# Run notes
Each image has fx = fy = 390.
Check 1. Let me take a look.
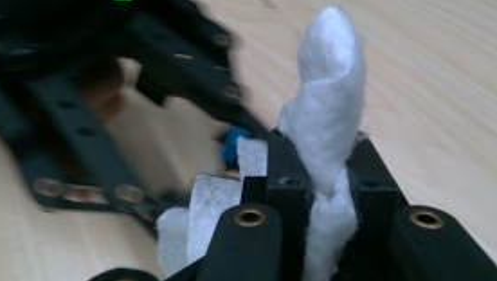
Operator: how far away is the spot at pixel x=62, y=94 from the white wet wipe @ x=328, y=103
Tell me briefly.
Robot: I'd say 8.7 centimeters.
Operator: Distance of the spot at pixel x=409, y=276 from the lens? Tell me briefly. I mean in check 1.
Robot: Depth: 6.0 centimeters.
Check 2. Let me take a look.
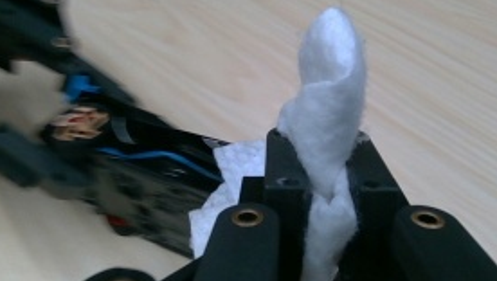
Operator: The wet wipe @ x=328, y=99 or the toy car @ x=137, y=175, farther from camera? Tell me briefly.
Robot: The farther one is the toy car.
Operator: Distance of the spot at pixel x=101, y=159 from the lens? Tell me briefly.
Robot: 15.0 centimeters or so.
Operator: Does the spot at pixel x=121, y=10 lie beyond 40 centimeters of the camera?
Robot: No.
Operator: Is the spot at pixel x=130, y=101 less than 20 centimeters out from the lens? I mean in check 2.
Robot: Yes.
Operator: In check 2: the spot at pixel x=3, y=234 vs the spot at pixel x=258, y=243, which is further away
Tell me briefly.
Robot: The spot at pixel x=3, y=234.
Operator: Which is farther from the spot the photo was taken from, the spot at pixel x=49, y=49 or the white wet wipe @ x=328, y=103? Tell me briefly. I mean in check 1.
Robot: Looks like the spot at pixel x=49, y=49.
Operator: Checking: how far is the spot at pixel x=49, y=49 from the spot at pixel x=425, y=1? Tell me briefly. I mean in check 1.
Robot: Roughly 27.9 centimeters in a straight line.
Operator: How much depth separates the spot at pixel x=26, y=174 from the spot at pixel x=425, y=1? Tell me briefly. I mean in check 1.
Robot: Just about 18.1 centimeters.
